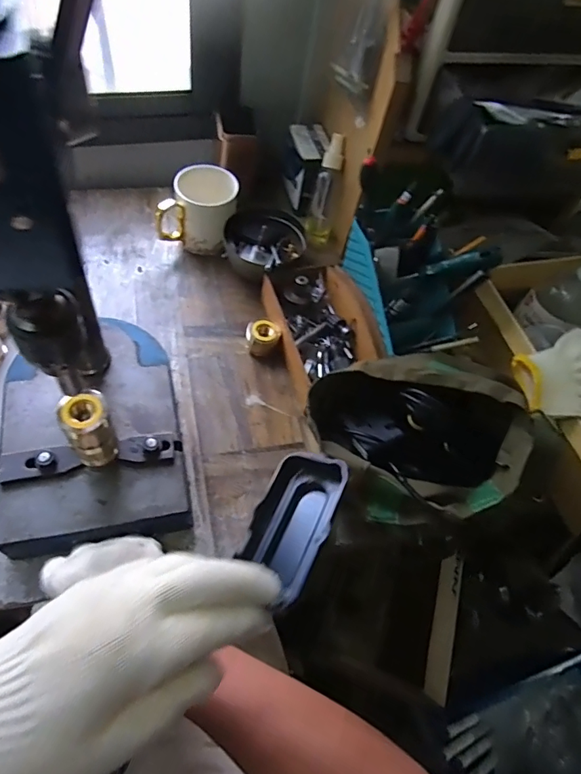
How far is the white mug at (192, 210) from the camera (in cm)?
65.7
